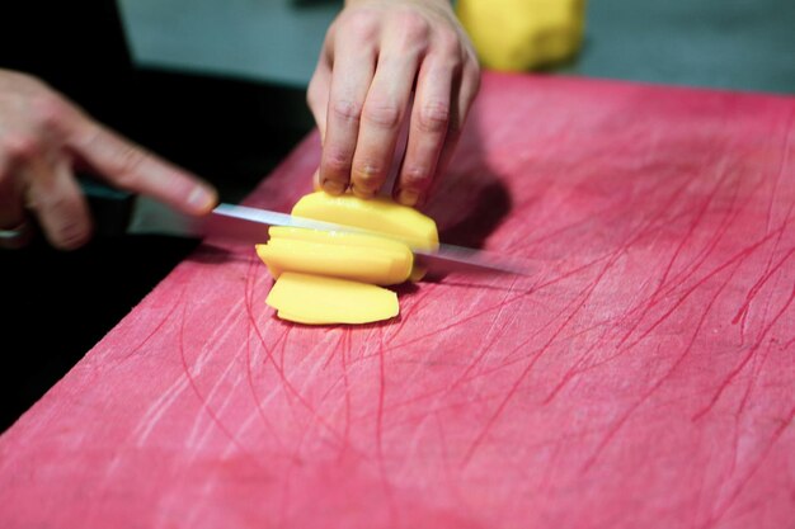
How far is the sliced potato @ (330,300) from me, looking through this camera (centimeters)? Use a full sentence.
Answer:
The sliced potato @ (330,300) appears at a camera distance of 56.5cm.
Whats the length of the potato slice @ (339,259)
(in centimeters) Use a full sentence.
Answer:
The actual length of the potato slice @ (339,259) is close to 7.9cm.
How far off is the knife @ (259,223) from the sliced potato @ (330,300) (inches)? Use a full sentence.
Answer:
The distance of the sliced potato @ (330,300) from the knife @ (259,223) is about 2.4in.
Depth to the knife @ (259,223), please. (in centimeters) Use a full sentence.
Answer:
Relative to the camera, the knife @ (259,223) sits at a depth of 58.8cm.
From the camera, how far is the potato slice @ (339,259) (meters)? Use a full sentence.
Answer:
The potato slice @ (339,259) is at a depth of 0.559m.
